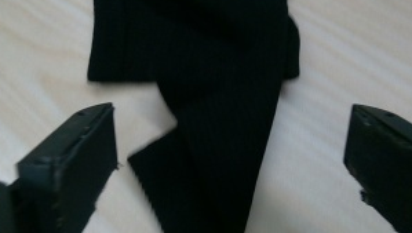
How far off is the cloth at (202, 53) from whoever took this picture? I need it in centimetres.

17.9 centimetres.

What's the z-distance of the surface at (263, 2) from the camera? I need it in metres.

0.187 metres.

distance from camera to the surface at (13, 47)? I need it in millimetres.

183 millimetres.

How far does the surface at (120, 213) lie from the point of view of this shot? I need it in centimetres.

15.3 centimetres.

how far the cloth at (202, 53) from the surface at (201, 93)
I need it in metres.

0.026 metres.

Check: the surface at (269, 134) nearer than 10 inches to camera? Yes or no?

Yes.

